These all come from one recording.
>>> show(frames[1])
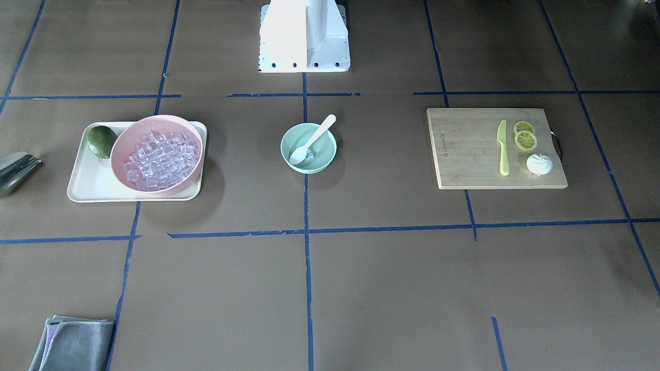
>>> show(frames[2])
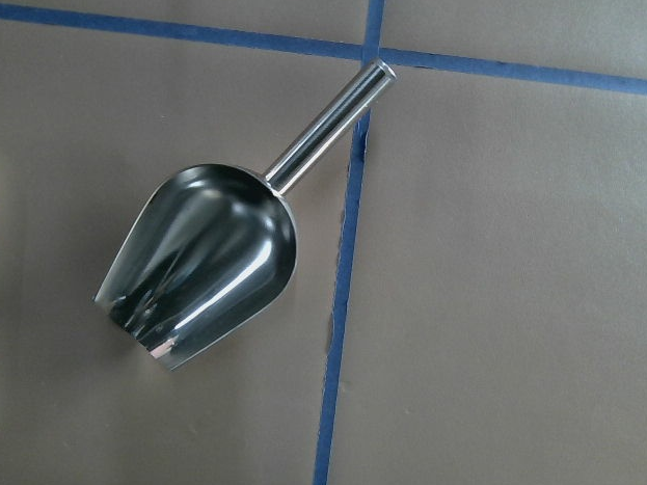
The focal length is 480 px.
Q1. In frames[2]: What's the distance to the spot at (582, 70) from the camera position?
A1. 32.4 centimeters

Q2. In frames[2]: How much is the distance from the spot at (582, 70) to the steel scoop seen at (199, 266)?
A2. 28.6 centimeters

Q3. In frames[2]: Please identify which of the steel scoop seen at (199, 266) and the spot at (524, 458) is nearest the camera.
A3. the steel scoop seen at (199, 266)

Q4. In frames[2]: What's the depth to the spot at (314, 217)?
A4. 32.9 centimeters

